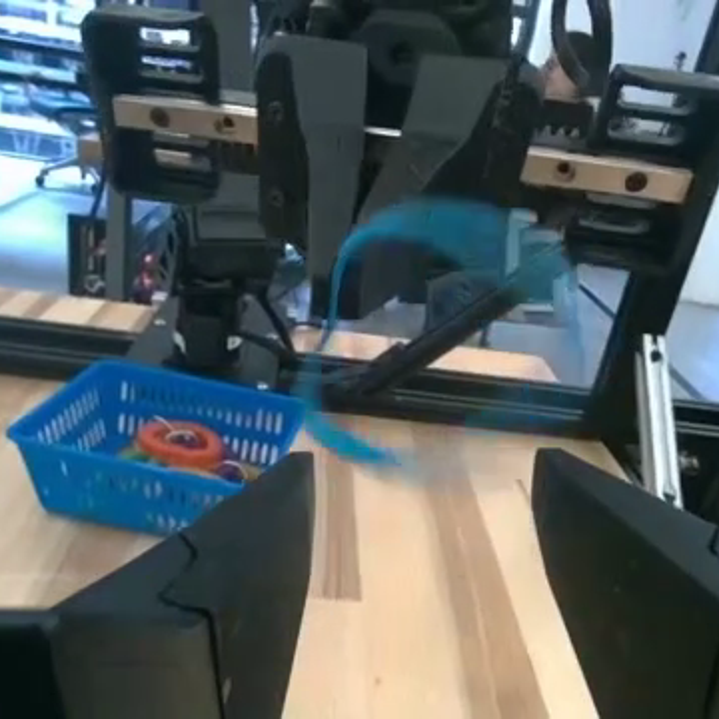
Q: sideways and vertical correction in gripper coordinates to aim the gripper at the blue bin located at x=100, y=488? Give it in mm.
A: left: 166 millimeters, then down: 136 millimeters
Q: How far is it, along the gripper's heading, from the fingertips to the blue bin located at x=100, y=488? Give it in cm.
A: 22 centimeters
